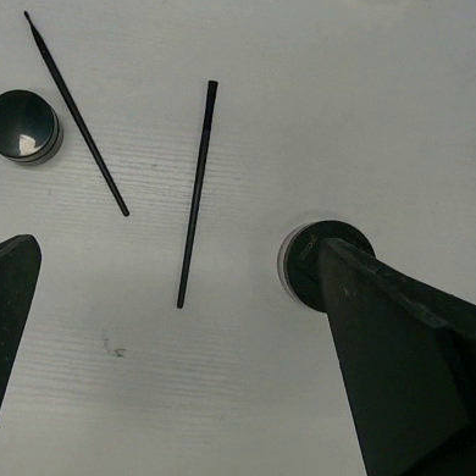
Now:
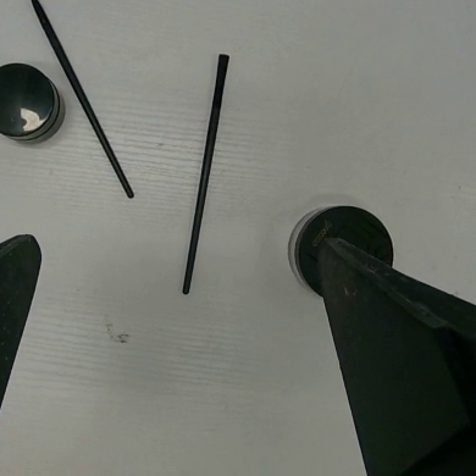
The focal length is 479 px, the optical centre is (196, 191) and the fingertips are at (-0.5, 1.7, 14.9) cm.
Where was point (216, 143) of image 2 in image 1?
[207, 163]
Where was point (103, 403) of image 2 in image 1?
[100, 417]
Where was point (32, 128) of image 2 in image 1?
[32, 151]
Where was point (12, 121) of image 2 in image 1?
[13, 144]
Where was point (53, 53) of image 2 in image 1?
[52, 80]
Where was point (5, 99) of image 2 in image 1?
[7, 123]
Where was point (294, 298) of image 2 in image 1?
[285, 311]
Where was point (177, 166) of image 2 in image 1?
[171, 186]
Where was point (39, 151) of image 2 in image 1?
[38, 173]
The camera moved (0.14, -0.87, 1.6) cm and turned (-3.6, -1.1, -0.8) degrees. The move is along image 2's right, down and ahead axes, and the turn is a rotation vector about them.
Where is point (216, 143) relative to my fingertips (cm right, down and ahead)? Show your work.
In image 1: (207, 163)
Lens distortion: small
Corrected for the turn = (207, 163) rotated by (3.6, 1.1, 0.8) degrees = (217, 133)
Shift in y = 133 − 143 = -10 px
Pixels from centre = 133 − 191 = -58 px
Depth = (focal length × move down − pixels from centre × move ahead) ÷ shift = (479 × (-0.87) − (-58) × 1.6) ÷ (-10) = (-416.73 − (-92.8)) ÷ (-10) = -323.93 ÷ (-10) = 32.4 cm
Right of the camera = (x − centre x) × depth ÷ focal length = (216 − 196) × 32.4 ÷ 479 = 1.4 cm
Down from the camera = (y − centre y) × depth ÷ focal length = (143 − 191) × 32.4 ÷ 479 = -3.2 cm
Offset = (right, down, depth) − fingertips = (1.4, -3.2, 32.4) − (-0.5, 1.7, 14.9) = (1.9, -4.9, 17.5) cm
Between the fingers? no
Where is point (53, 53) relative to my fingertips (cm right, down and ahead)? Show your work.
In image 1: (52, 80)
Lens distortion: small
Corrected for the turn = (52, 80) rotated by (3.6, 1.1, 0.8) degrees = (61, 47)
Shift in x = 61 − 53 = 8 px, too small to triangulate
Depth by eye ≈ 31.7 cm
Right of the camera ≈ -9.6 cm
Down from the camera ≈ -9.3 cm
Offset = (right, down, depth) − fingertips = (-9.6, -9.3, 31.7) − (-0.5, 1.7, 14.9) = (-9.1, -11.0, 16.8) cm
Between the fingers? no
